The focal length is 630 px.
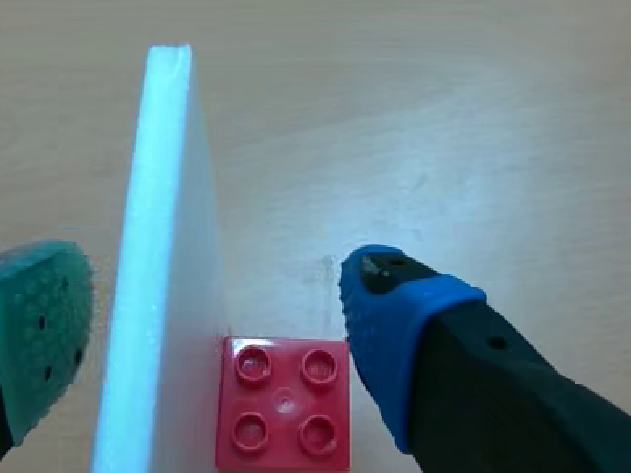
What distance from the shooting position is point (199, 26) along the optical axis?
0.242m

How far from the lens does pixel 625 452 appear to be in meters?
0.075

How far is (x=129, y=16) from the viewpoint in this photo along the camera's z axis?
0.243m

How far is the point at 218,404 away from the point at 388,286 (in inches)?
2.36

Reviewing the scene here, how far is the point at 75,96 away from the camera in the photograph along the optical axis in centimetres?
22.6

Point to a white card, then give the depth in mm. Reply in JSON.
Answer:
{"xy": [154, 305], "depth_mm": 82}

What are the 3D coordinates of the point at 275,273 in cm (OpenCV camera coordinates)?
(-1.3, 1.2, 19.8)

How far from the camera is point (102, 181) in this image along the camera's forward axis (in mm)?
211

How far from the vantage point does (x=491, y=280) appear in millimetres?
201

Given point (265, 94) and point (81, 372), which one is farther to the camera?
point (265, 94)

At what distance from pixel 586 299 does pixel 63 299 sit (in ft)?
0.502

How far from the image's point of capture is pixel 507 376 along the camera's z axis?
90mm

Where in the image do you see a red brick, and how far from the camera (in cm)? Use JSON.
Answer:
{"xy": [284, 406], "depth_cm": 16.1}

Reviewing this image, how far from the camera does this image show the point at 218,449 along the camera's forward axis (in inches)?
6.14

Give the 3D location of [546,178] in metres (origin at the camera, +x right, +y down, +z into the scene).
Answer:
(0.077, -0.019, 0.217)

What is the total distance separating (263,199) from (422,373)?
110 millimetres

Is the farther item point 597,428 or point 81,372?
point 81,372

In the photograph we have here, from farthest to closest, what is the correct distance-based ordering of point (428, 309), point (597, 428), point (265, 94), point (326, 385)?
point (265, 94) > point (326, 385) > point (428, 309) > point (597, 428)

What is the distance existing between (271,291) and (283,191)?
0.117 ft
